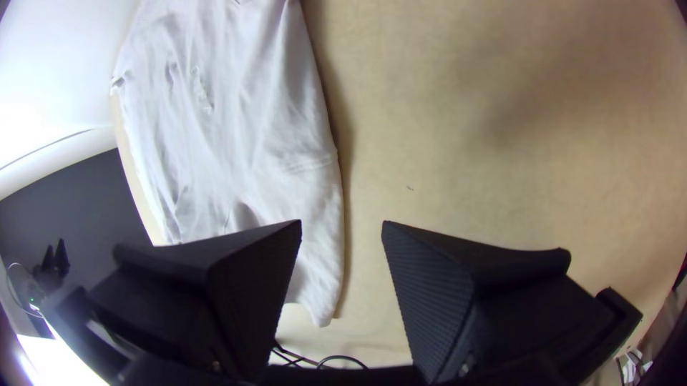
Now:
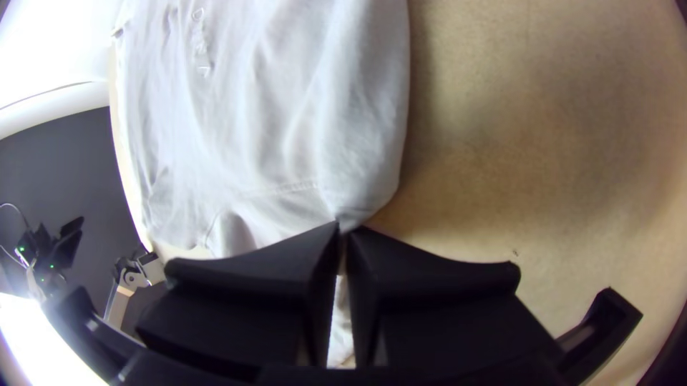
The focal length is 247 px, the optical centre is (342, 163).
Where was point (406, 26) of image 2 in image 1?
[313, 67]
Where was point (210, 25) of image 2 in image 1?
[205, 78]
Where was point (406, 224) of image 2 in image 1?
[338, 180]
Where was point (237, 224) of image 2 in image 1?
[244, 210]
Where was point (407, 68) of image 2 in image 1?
[317, 91]
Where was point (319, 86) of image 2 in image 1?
[276, 109]
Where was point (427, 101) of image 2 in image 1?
[332, 106]
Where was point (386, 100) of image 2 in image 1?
[308, 111]
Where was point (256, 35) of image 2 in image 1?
[237, 82]
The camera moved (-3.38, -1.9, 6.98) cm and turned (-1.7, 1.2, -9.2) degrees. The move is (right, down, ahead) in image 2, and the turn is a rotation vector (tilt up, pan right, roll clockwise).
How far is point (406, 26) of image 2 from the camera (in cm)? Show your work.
In image 1: (313, 67)
Lens distortion: too large to triangulate
Depth ≈ 7.6 cm
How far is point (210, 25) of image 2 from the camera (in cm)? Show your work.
In image 1: (205, 78)
Lens distortion: too large to triangulate
Depth ≈ 13.0 cm
